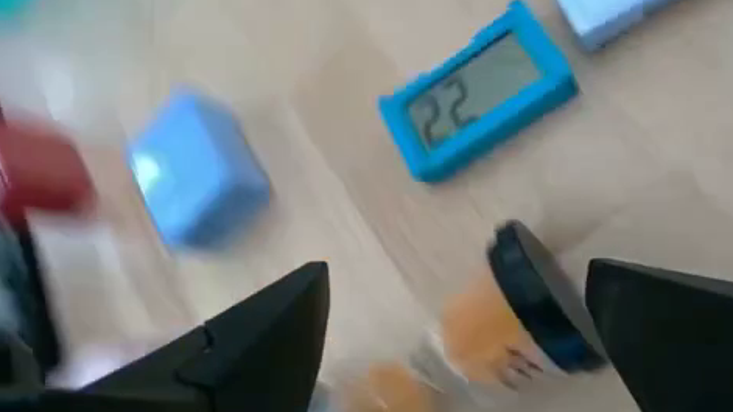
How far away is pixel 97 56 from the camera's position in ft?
1.054

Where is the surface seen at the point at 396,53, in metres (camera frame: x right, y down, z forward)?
(0.012, -0.062, 0.204)

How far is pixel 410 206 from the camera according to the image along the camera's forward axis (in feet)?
0.623

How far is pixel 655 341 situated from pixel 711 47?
0.112 m

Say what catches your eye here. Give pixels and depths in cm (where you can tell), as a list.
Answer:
- orange sand timer (505,321)
- blue cube (199,168): 21.3 cm
- teal clock (476,89): 16.9 cm

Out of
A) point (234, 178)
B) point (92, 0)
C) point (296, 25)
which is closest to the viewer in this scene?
point (234, 178)

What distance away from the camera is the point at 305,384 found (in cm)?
9.2

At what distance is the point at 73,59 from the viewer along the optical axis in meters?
0.335

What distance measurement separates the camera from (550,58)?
0.509ft

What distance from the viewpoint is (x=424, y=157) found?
6.85 inches

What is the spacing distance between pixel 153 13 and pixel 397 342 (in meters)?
0.236

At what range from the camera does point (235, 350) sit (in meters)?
0.069

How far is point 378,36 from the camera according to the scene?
211 millimetres

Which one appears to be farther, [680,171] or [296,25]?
[296,25]

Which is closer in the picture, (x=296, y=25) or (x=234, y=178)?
(x=234, y=178)

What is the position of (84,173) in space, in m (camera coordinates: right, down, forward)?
(-0.157, -0.019, 0.300)

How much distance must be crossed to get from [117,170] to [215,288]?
0.104 meters

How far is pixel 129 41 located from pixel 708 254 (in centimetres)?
31.0
